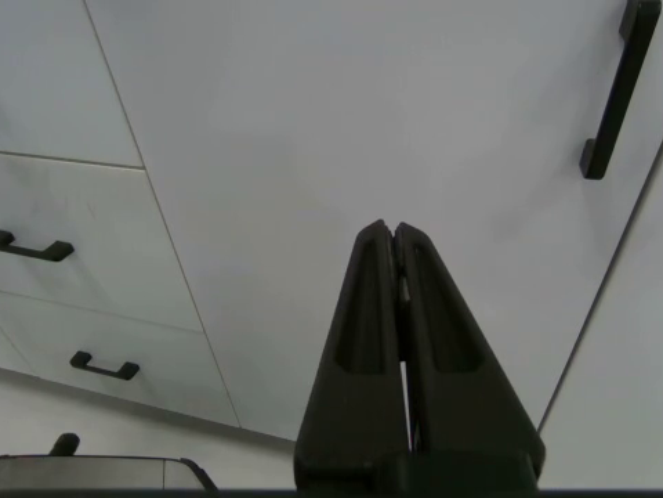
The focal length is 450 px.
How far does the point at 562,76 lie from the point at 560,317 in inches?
7.86

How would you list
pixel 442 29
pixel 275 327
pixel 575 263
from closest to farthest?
pixel 442 29
pixel 575 263
pixel 275 327

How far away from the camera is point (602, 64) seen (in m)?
0.243

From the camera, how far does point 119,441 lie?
74.6 cm

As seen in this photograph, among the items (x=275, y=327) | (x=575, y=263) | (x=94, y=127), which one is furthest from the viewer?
(x=275, y=327)

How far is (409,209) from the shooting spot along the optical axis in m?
0.341

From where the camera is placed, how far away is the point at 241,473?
2.256ft

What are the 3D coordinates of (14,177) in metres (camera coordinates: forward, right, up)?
(0.464, -0.306, 0.069)

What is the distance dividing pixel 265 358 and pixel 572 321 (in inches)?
12.75

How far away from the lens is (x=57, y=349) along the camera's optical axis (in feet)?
2.194

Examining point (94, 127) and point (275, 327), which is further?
point (275, 327)

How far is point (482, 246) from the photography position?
34.2 cm

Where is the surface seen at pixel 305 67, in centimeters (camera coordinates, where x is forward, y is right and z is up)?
(29.8, -1.5, 11.8)

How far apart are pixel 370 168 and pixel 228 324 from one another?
265 millimetres

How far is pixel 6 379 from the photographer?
34.22 inches

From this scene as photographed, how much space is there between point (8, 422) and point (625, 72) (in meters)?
0.980

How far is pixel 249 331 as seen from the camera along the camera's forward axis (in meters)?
0.500

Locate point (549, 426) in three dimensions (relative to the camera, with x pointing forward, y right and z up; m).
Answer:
(0.457, 0.230, -0.186)

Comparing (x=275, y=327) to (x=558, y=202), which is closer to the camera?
(x=558, y=202)

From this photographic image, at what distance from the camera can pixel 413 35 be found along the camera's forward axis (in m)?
0.265

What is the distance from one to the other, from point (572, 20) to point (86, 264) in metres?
0.507

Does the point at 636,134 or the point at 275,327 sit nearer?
the point at 636,134

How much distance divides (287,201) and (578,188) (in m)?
0.215
